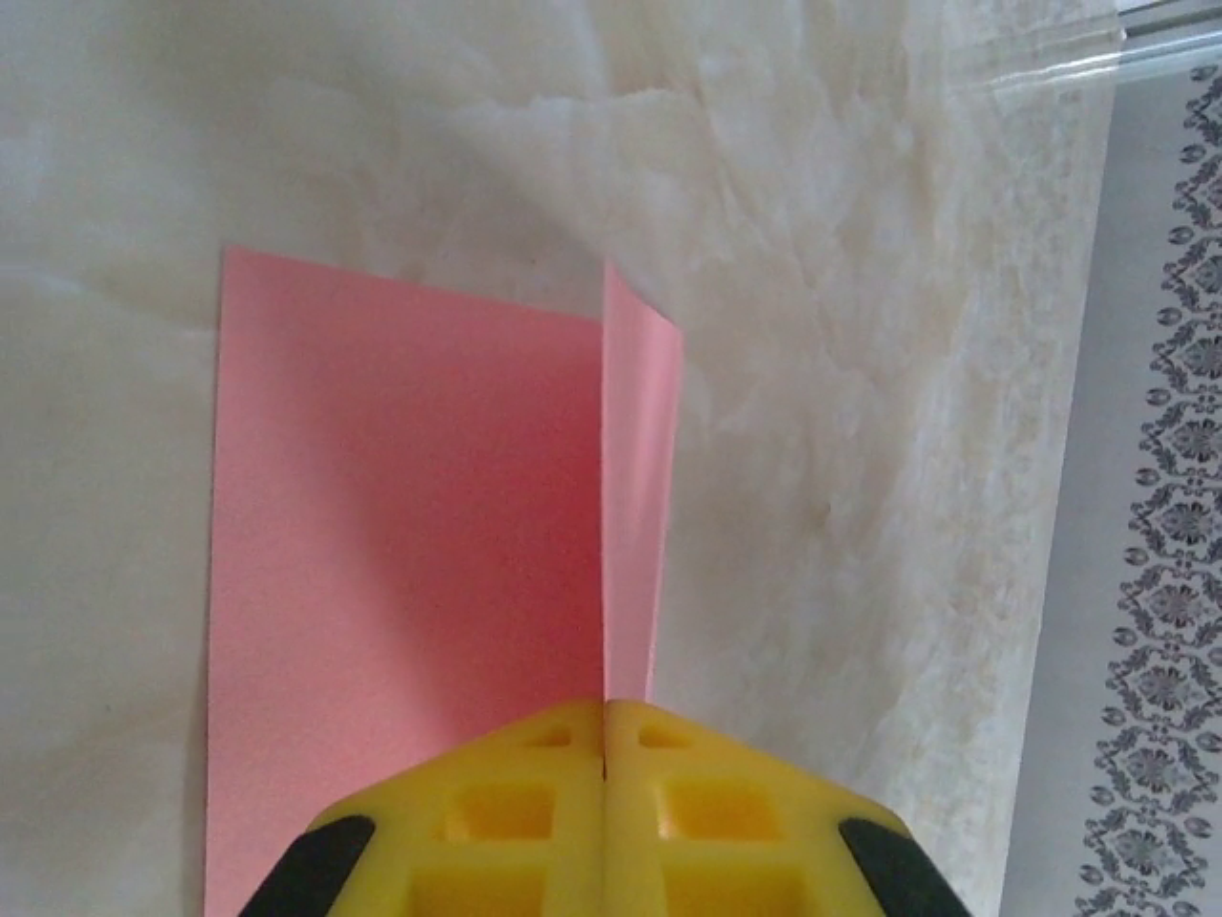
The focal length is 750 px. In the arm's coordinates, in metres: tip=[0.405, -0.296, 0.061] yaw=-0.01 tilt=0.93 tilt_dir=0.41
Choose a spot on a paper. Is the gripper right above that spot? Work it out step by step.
Paper: at (413, 574)
Spot straight below the gripper: (396, 655)
Gap right in the image ≈ 0.004 m
Gap up in the image ≈ 0.013 m
Image right, in the arm's axes = (cos(yaw), sin(yaw)) = (cos(-0.01), sin(-0.01)) = (1.000, -0.010)
Image up, in the arm's axes = (-sin(yaw), cos(yaw)) = (0.010, 1.000)
Move = gap right · image right + gap up · image up = 0.004 · (1.000, -0.010) + 0.013 · (0.010, 1.000) = (0.004, 0.013) m
Target = tip + move = (0.405, -0.296) + (0.004, 0.013) = (0.409, -0.283) m
Distance to move = √(0.004² + 0.013²) = 0.014 m
Lined up (within 0.02 m)? 0.014 < 0.02, so yes
